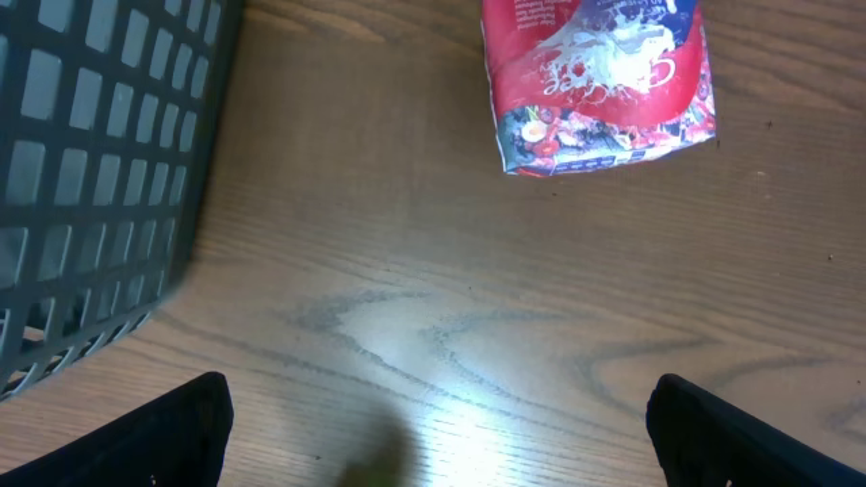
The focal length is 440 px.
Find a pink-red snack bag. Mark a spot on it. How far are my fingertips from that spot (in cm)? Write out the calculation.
Where the fingertips would meet: pixel (431, 399), depth ≈ 9.5 cm
Pink-red snack bag: pixel (600, 62), depth ≈ 26.1 cm
Ahead = object depth − fingertip depth = 26.1 − 9.5 = 16.6 cm
Right of the fingertips ≈ 9.9 cm
Down from the fingertips ≈ -14.2 cm
Total distance = √(ahead² + right² + down²) = √(16.6² + 9.9² + (-14.2)²) = 24.0 cm
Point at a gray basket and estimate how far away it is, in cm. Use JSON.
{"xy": [115, 62], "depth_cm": 21.0}
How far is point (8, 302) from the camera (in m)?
0.185
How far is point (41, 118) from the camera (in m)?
0.178
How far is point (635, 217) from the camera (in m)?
0.327
